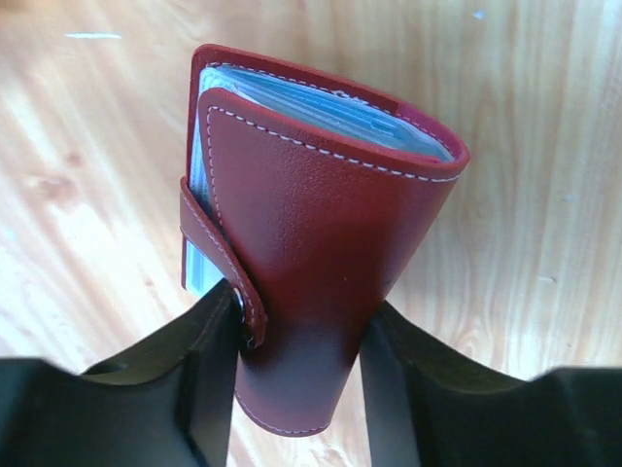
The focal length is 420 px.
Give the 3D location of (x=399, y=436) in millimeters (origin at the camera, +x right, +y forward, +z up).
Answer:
(15, 72, -35)

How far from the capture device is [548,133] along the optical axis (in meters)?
0.11

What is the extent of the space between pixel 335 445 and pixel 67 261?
0.661ft

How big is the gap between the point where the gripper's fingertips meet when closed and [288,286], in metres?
0.04

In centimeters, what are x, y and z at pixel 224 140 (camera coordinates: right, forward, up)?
(-2.0, 9.5, 2.1)

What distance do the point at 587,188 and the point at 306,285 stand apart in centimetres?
8.3

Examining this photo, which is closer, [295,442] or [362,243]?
[362,243]

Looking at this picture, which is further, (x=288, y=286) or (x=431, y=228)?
(x=431, y=228)

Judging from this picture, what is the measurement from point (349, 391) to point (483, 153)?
15.2 centimetres

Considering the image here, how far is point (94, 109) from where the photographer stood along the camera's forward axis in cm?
16.7

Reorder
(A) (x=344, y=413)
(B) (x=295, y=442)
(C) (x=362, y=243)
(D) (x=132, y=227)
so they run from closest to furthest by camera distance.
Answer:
(C) (x=362, y=243), (D) (x=132, y=227), (A) (x=344, y=413), (B) (x=295, y=442)

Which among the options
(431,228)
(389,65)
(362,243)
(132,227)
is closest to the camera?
(362,243)

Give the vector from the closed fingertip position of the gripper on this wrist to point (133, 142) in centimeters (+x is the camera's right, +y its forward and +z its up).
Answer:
(-7.0, 2.1, 5.7)

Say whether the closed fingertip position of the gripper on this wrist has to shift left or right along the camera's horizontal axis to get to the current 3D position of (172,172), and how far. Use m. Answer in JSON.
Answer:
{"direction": "left", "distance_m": 0.055}

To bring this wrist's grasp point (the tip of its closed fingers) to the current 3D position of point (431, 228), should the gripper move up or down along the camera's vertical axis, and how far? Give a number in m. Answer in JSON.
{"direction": "up", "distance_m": 0.022}

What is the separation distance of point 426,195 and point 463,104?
1.61 inches

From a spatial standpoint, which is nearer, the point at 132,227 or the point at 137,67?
the point at 137,67

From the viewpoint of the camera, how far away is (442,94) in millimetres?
116

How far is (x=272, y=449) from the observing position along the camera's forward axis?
307 millimetres

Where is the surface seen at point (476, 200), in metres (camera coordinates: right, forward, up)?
(0.051, 0.131, 0.010)

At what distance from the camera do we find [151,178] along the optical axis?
0.588ft

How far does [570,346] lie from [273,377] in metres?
0.11

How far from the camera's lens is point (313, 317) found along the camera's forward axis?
0.11m

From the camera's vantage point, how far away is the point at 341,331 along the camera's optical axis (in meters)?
0.12

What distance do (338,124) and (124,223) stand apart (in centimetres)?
14.4

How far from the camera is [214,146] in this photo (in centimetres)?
9.9

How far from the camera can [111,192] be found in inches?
7.68
